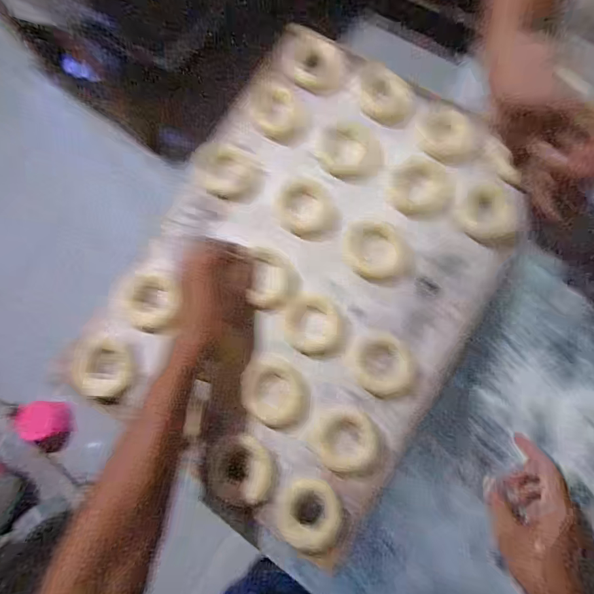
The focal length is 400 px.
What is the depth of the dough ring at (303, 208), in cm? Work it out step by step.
Endpoints: (277, 211), (336, 211)
Actual size ≈ 8.0 cm
Apparent size = 336 − 277 = 59 px
Depth = focal length × actual size ÷ apparent size = 400 × 8.0 ÷ 59 = 54.2 cm
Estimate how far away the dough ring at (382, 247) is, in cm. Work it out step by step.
Endpoints: (344, 252), (410, 252)
Actual size ≈ 8.4 cm
Apparent size = 410 − 344 = 66 px
Depth = focal length × actual size ÷ apparent size = 400 × 8.4 ÷ 66 = 50.9 cm
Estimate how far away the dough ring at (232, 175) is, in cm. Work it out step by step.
Endpoints: (195, 170), (262, 170)
Actual size ≈ 9.1 cm
Apparent size = 262 − 195 = 67 px
Depth = focal length × actual size ÷ apparent size = 400 × 9.1 ÷ 67 = 54.3 cm
